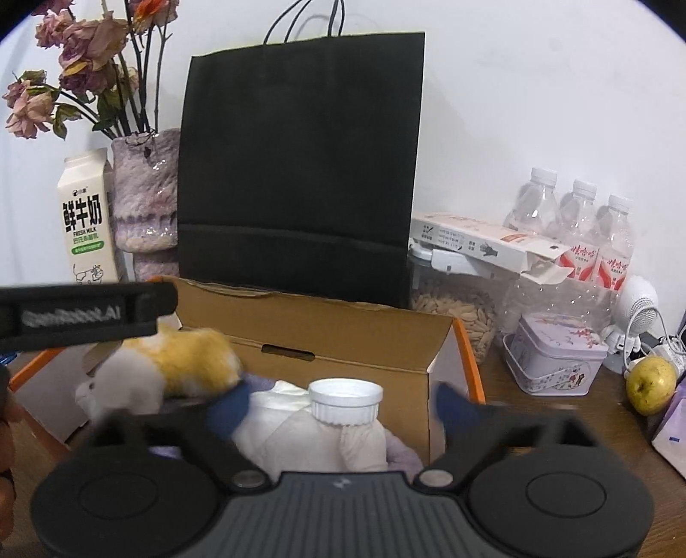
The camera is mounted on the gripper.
The distance between the lens and the lilac cloth located at (401, 455) is 16 centimeters.
As the crow flies, the point at (549, 233) to the white ramekin located at (345, 397) is 33 centimeters.
Looking through the camera, the white ramekin located at (345, 397) is about 15 centimeters away.
The z-distance from the camera to the black paper bag located at (300, 172) is 27 centimeters.
Checking the point at (564, 432) against the point at (505, 331), the farther from the camera turns out to be the point at (505, 331).
The point at (126, 114) appears at a camera distance of 26 centimeters.
